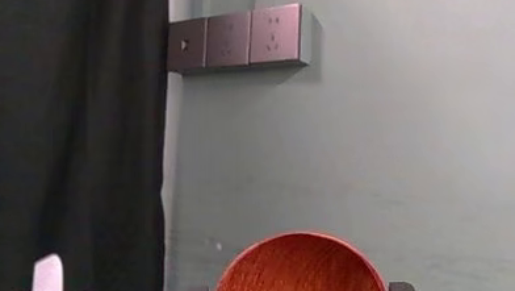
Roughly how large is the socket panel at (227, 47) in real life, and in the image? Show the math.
Physical span ~ 8.5 cm
Edge pixels: (227, 15), (227, 67)
Span in the image = 67 - 15 = 52 px
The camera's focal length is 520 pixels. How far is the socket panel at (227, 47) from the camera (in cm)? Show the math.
Distance from the camera = focal length * physical span / span in the image = 520 * 8.5 / 52 = 85.0 cm
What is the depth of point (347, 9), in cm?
76.5
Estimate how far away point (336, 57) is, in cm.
76.7
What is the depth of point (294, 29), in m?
0.761
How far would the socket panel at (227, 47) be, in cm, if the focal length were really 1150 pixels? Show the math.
Distance from the camera = focal length * physical span / span in the image = 1150 * 8.5 / 52 = 188.0 cm
